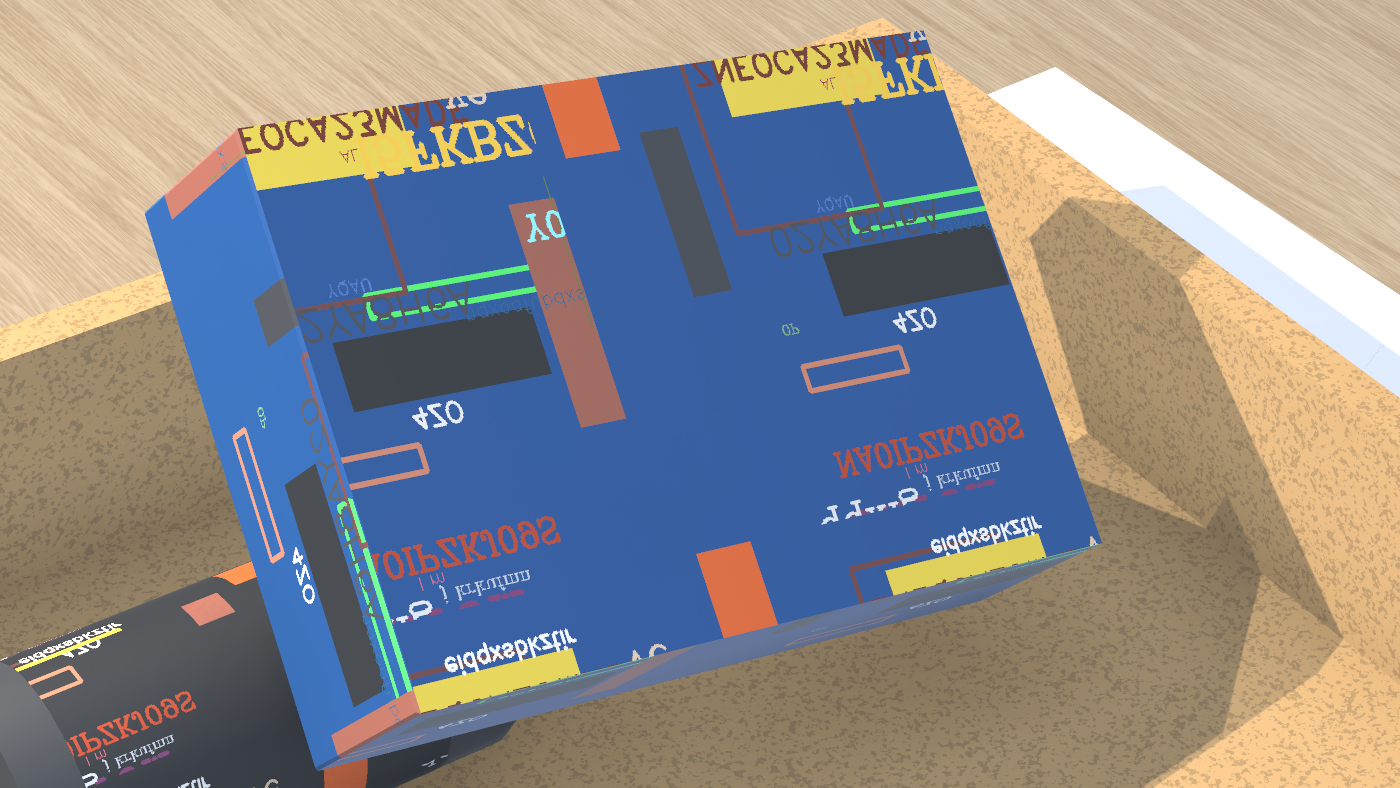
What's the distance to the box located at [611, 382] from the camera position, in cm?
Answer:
About 91.2 centimetres from the camera.
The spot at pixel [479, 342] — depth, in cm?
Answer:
Around 89.7 centimetres.
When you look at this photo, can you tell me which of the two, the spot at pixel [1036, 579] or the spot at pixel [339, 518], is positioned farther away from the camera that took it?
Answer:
Farther: the spot at pixel [1036, 579]
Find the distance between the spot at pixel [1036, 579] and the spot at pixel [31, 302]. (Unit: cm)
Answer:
roughly 179.0 centimetres
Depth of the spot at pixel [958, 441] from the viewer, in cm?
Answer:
96.1 centimetres or so.
